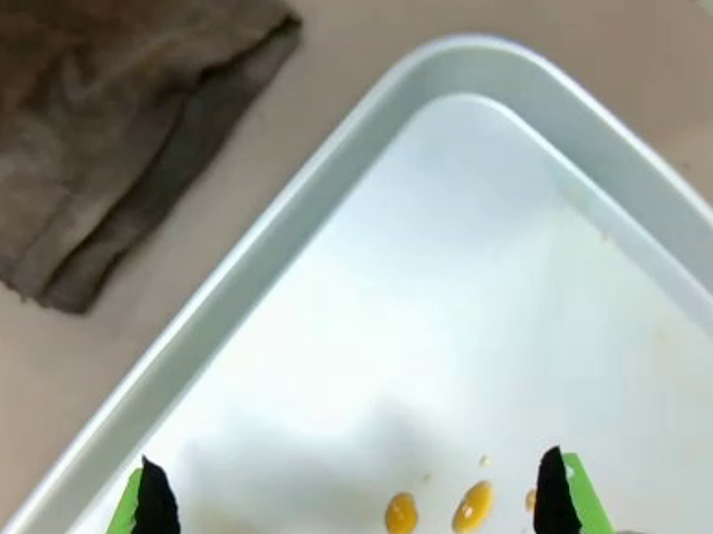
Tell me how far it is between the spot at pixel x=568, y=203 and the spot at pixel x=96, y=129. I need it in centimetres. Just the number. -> 19.3
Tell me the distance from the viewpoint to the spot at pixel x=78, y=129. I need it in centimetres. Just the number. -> 23.3
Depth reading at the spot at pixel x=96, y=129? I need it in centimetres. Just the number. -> 23.3
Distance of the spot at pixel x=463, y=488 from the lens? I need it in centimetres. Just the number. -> 24.9
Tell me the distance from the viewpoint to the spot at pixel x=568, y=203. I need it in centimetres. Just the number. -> 27.8
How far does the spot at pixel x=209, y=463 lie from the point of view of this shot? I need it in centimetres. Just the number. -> 23.3
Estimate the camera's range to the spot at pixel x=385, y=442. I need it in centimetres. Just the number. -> 24.7
